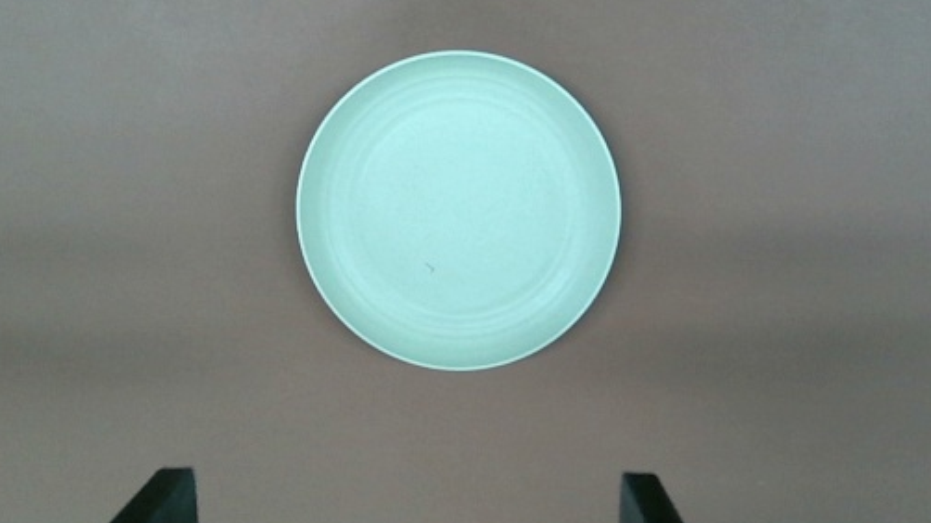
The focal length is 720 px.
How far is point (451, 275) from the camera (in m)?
0.525
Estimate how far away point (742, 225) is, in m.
0.517
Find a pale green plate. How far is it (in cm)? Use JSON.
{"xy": [460, 210], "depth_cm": 51.8}
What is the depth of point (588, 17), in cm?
49.5
